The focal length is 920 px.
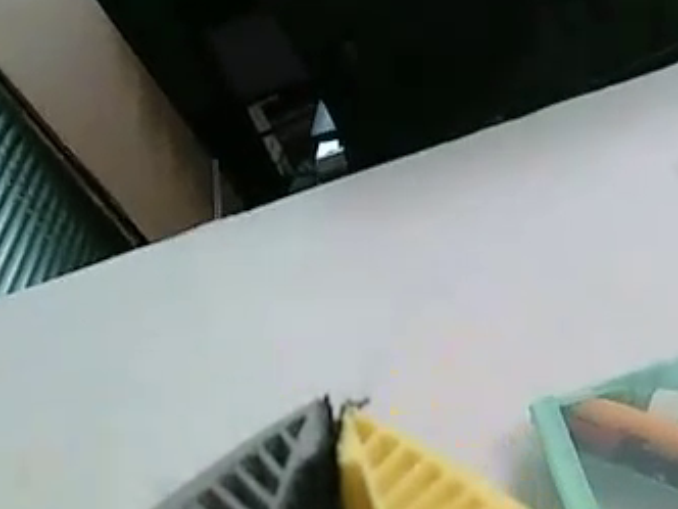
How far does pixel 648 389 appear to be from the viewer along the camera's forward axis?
332mm

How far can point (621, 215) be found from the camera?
1.415 ft

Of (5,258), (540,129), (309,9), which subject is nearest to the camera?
(540,129)

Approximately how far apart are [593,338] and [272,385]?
14.8cm

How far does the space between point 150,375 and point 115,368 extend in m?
0.026

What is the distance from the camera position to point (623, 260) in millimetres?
408

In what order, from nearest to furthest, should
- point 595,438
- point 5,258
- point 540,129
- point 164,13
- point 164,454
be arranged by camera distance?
point 595,438
point 164,454
point 540,129
point 5,258
point 164,13

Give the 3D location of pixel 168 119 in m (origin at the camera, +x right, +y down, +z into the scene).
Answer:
(-0.259, -0.205, 1.419)

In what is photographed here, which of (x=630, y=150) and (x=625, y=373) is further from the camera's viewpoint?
(x=630, y=150)

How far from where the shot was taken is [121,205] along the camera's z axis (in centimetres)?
111.3

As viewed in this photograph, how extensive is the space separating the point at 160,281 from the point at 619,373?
0.903 feet

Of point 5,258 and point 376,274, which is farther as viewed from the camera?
point 5,258

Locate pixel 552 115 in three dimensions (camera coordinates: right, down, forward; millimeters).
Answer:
(120, -78, 513)

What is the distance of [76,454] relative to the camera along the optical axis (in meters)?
0.444

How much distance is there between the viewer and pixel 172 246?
0.554m

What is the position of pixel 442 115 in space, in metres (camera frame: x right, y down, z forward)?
(0.078, -0.105, 0.690)

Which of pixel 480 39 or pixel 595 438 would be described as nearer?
pixel 595 438

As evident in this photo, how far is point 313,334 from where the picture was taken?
1.474 feet

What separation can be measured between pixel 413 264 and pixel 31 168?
79.7cm

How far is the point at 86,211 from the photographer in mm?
1159

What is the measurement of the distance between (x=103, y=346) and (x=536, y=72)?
361 mm

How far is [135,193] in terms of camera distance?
3.839 feet

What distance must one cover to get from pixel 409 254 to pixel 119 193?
71.8cm
